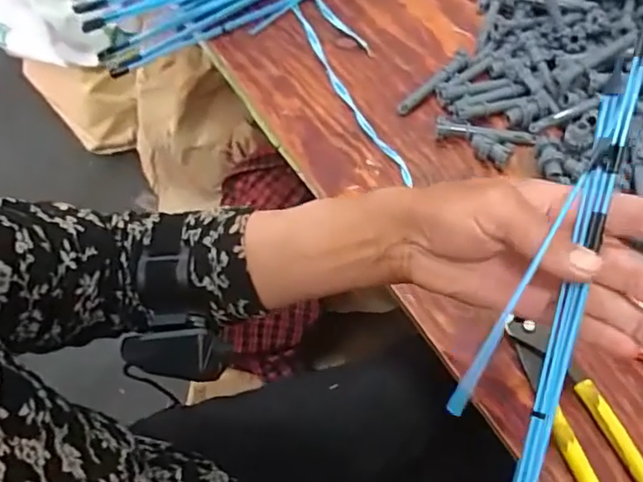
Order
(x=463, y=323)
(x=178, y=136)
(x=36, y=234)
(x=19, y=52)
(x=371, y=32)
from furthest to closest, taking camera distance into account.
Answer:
(x=19, y=52), (x=178, y=136), (x=371, y=32), (x=463, y=323), (x=36, y=234)

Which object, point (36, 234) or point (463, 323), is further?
point (463, 323)

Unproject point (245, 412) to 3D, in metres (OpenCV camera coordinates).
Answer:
(-0.078, 0.188, 0.644)

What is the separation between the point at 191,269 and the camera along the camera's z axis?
39.0 cm

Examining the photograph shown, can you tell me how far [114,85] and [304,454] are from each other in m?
1.188

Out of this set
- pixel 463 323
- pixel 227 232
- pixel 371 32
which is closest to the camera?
pixel 227 232

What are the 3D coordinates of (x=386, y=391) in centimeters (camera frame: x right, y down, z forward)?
(7.3, 16.6, 62.6)

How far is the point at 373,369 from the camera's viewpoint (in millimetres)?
634

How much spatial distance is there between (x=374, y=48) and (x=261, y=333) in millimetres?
483

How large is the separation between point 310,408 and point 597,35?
490 mm

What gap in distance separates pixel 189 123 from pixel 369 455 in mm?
613

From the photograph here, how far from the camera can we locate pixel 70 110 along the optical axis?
173.5 centimetres

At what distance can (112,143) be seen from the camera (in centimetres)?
167.3

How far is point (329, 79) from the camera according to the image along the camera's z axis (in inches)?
24.30

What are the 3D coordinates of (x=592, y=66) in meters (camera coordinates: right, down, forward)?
(0.258, -0.164, 0.535)

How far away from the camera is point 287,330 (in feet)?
3.105

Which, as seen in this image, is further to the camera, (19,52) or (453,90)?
(19,52)

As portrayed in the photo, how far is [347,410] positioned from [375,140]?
290mm

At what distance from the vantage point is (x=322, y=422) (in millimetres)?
637

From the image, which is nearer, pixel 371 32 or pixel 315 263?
pixel 315 263

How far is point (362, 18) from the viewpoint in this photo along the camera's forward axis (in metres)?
0.680

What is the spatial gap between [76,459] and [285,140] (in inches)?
14.37

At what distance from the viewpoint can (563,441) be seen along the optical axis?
0.382m
